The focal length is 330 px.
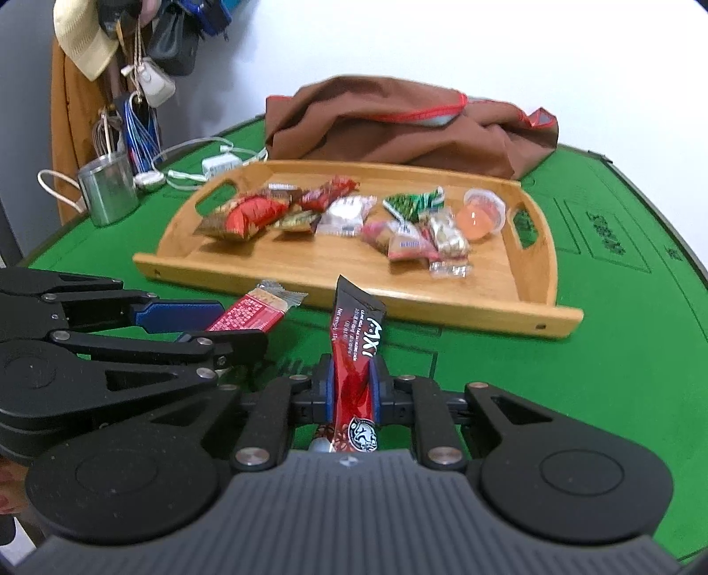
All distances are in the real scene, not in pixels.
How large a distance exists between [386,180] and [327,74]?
23.65 inches

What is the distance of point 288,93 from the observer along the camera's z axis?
0.866m

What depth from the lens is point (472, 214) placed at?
29.0 centimetres

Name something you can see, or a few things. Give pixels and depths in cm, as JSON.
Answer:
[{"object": "dark red coffee stick sachet", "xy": [356, 350], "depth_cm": 13.6}, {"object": "metal mug", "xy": [109, 188], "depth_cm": 37.1}]

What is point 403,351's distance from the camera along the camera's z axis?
21.7 cm

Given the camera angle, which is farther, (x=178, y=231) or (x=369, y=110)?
(x=369, y=110)

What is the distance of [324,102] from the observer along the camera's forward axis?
425 mm

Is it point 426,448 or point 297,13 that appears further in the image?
point 297,13

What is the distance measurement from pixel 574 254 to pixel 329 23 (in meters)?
0.839

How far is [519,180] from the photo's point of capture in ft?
1.518

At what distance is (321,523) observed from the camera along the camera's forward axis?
0.040 metres

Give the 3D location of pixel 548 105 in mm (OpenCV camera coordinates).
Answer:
(518, -456, 652)

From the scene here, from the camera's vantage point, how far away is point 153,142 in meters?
0.746

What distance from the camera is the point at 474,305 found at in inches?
8.21

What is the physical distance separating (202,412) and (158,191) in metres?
0.523

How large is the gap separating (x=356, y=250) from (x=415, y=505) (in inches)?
10.21

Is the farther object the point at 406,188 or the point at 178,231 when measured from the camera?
the point at 406,188

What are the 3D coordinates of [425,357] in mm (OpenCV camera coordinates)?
(51, 51, 212)
